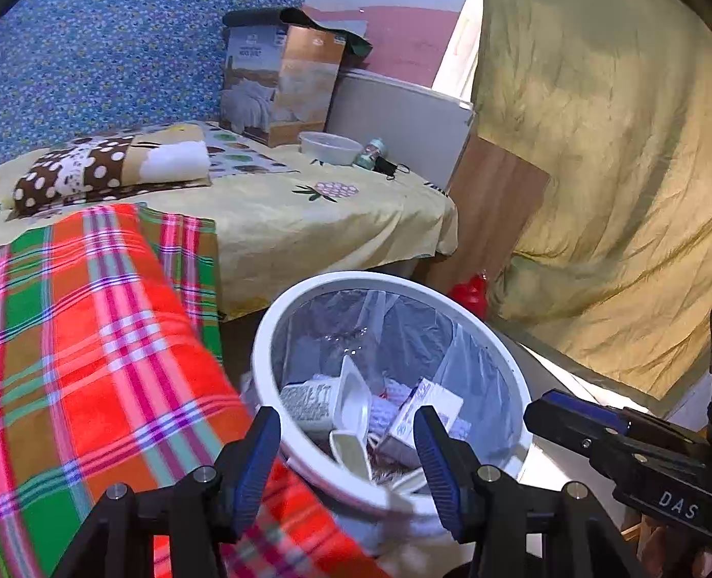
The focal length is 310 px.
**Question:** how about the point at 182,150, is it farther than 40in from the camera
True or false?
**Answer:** false

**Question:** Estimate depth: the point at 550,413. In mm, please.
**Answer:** ~125mm

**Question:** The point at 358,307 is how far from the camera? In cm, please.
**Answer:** ~33.0cm

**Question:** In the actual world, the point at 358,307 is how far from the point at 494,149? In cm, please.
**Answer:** ~83.4cm

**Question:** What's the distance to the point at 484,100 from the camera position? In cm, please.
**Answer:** ~87.3cm

